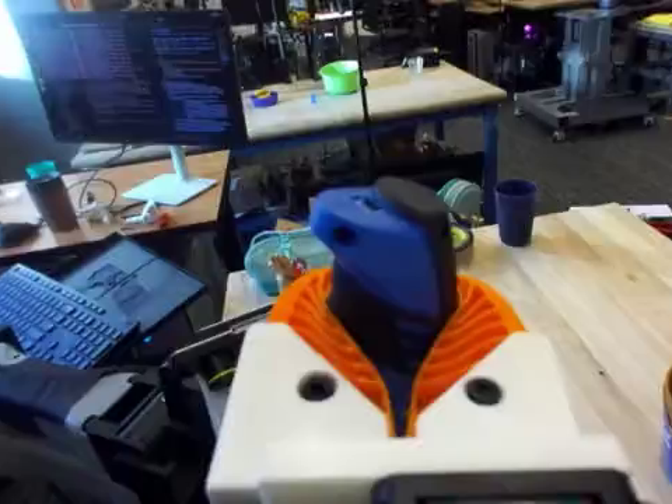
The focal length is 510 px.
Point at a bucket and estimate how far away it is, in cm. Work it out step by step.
Location: (339, 72)
Endpoints: (323, 79), (358, 76)
Size in the image = sqrt((358 - 323)^2 + (79 - 76)^2) = 35 px
Physical size: about 17.0 cm
Depth = focal length * physical size / size in the image = 510 * 17.0 / 35 = 247.7 cm
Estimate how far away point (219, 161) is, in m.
1.805
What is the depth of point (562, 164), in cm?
336.1
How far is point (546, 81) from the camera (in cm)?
470.7
